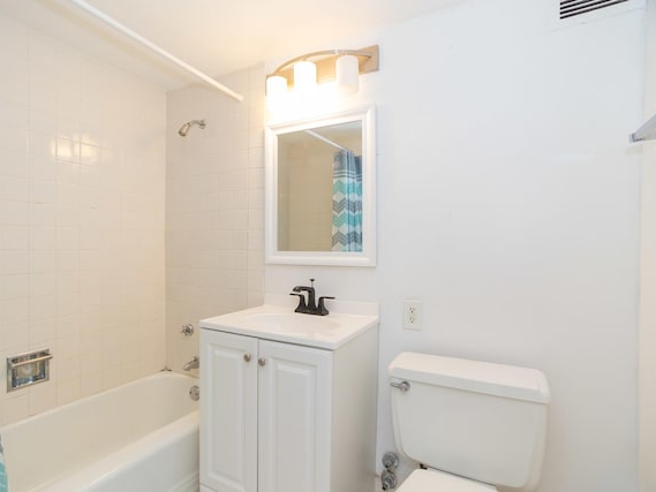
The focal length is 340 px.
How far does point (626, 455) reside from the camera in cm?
115

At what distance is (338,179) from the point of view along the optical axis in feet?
5.29

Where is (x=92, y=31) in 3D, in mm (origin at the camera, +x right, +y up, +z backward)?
(-1112, 1012, -1573)

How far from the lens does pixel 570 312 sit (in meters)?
1.22

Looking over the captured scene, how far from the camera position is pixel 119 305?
6.31 ft

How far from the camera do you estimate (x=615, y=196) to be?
3.82 ft

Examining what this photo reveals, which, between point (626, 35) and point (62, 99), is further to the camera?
point (62, 99)

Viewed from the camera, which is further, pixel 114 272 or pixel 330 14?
pixel 114 272

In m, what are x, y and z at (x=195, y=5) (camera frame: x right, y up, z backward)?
(-0.55, 1.00, -1.39)

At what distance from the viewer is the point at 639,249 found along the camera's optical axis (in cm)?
114

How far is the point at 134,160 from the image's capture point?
1995 millimetres

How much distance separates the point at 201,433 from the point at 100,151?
1.54 m

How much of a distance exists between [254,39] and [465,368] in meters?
1.72

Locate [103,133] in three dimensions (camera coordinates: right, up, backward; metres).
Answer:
(-1.24, 0.62, -1.83)

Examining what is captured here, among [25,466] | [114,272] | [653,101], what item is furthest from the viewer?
[114,272]

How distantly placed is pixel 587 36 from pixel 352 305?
1332mm

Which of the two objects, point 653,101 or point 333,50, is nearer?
point 653,101

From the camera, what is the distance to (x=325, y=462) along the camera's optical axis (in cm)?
114

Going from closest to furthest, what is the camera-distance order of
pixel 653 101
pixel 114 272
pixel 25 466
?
pixel 653 101 < pixel 25 466 < pixel 114 272

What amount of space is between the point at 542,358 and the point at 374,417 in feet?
2.31

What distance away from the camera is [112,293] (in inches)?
74.4

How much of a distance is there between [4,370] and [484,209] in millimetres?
2140

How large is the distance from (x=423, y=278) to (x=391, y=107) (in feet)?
2.50
